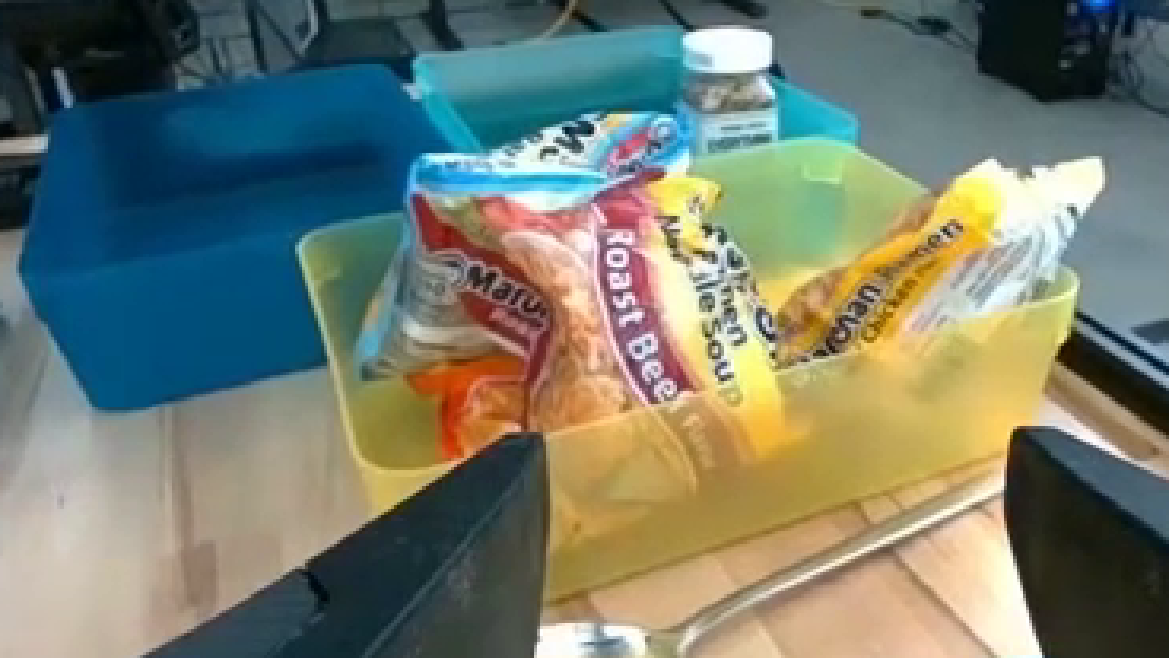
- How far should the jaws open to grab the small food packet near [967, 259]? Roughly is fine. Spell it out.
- Four centimetres
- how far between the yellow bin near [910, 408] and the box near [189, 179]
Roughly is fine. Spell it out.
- Forty-eight centimetres
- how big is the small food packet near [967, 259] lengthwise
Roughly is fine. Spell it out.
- Eleven centimetres
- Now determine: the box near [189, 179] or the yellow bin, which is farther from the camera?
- The box
